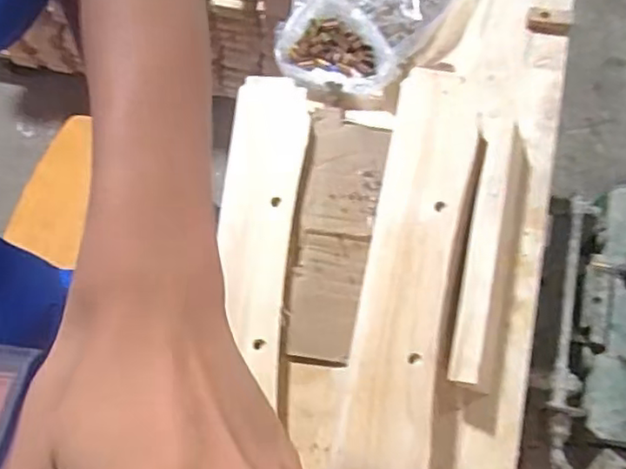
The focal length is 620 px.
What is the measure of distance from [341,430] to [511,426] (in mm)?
186

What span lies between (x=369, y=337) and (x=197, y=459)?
1.519ft

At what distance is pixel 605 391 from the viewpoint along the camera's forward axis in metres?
0.74

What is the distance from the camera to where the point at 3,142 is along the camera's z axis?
1646mm

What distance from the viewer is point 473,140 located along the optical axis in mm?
676

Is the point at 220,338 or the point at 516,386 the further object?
the point at 516,386

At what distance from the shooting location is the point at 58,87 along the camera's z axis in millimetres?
1596

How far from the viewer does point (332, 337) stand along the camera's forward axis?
65.6cm

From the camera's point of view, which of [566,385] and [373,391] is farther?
[566,385]

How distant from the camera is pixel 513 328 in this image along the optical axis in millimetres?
666

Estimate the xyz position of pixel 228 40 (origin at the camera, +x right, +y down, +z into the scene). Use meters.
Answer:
(-0.177, -0.403, 1.306)

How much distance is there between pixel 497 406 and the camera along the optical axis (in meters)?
0.64

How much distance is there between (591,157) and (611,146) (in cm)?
5.6

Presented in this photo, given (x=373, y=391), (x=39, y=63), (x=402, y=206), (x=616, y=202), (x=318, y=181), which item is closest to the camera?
(x=373, y=391)

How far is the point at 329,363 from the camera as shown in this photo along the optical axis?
0.65m

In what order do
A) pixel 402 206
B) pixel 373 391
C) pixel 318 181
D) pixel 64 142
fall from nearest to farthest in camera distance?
pixel 373 391 → pixel 402 206 → pixel 318 181 → pixel 64 142

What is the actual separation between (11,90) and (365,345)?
1.40 meters

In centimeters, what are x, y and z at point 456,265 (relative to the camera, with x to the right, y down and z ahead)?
(14.5, 3.2, 63.2)

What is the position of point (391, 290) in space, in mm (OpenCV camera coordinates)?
(79, 56, 628)

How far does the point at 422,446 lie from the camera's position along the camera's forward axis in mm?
561

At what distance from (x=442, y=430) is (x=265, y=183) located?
322mm

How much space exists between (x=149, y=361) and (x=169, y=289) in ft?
0.08

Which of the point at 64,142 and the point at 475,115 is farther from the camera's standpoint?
the point at 64,142
